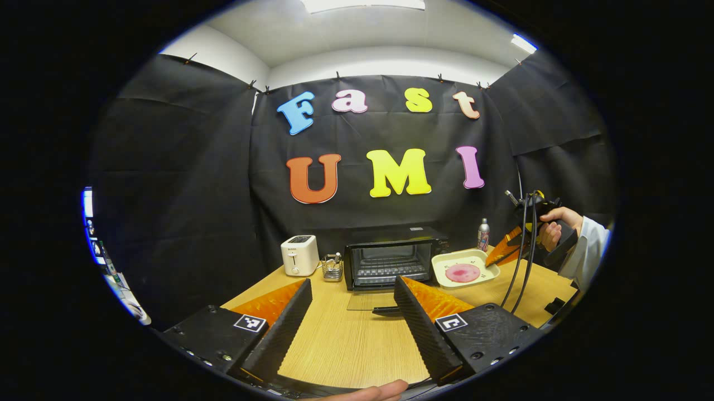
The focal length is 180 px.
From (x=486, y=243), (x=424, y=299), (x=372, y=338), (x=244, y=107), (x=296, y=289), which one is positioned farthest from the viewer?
(x=244, y=107)

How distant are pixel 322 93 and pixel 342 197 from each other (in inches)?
30.64

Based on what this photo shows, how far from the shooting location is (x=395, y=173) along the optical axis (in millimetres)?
913

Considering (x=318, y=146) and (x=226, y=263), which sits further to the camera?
(x=318, y=146)

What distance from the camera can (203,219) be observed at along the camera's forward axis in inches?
23.40

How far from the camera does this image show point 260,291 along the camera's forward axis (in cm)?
48.8

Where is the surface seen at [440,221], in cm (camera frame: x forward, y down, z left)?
(86.6, 10.5, -45.5)

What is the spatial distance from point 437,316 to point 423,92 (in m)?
1.285

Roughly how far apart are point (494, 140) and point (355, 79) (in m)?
1.020

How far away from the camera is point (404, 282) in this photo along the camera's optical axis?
0.417 feet

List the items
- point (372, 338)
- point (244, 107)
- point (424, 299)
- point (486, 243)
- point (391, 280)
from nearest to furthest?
point (424, 299)
point (372, 338)
point (391, 280)
point (486, 243)
point (244, 107)

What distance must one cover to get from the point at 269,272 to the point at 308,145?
867mm

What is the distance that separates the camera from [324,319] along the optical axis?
360 mm

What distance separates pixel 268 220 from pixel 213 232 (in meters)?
0.330

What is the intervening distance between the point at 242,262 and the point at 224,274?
0.453 feet

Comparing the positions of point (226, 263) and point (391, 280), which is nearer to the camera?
point (391, 280)

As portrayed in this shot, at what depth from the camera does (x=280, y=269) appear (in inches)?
26.96

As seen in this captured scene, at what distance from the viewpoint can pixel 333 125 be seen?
0.934 metres

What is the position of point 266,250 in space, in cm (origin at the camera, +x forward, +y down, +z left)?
(89.9, 30.1, 50.6)

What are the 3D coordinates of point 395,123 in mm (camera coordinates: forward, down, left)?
(926, -534, -234)

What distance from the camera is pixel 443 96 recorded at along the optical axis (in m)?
0.862

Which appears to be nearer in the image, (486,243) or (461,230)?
(486,243)

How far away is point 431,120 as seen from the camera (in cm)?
89.5
